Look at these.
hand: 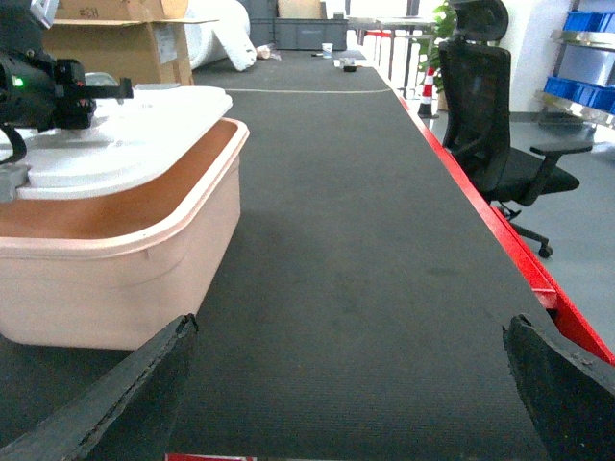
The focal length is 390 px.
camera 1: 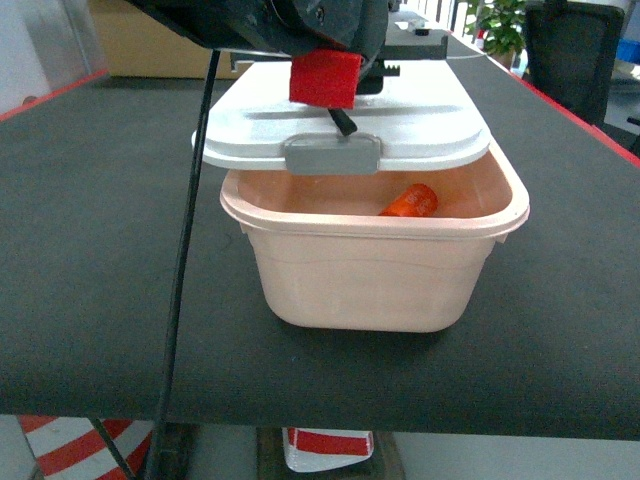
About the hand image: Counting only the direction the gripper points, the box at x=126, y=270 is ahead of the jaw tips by 6.4 inches.
